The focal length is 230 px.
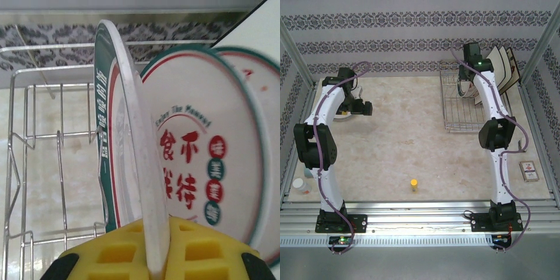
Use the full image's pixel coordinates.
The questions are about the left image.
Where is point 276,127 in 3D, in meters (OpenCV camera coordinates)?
(0.087, -0.008, 0.142)

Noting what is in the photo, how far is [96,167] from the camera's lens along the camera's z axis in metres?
0.275

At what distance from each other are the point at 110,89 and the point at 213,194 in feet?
0.321

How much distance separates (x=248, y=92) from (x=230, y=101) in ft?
0.054

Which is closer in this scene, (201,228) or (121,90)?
(201,228)

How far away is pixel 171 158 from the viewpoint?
19.4cm

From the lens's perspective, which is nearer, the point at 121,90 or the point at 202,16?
the point at 121,90

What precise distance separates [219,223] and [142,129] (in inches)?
4.43

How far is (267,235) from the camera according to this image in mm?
142

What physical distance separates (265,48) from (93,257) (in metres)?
0.180

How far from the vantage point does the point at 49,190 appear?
265 mm

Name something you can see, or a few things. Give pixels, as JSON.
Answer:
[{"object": "upright round plate", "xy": [132, 134]}]

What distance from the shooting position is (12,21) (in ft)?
0.665

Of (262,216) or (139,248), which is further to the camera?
(262,216)

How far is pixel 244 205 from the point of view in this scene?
0.413 feet

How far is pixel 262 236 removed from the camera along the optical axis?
146 millimetres

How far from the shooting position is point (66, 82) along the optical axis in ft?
0.955

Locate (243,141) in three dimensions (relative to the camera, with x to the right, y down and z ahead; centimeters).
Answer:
(6.0, 0.1, 13.1)
